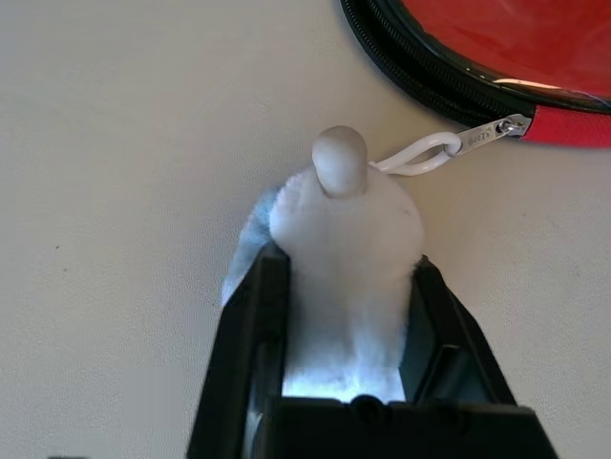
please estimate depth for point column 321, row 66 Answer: 175 millimetres.
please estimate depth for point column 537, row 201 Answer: 164 millimetres.
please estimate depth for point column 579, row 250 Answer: 159 millimetres.
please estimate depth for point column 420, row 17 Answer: 163 millimetres.
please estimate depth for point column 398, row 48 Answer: 165 millimetres.
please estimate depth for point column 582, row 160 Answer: 165 millimetres.
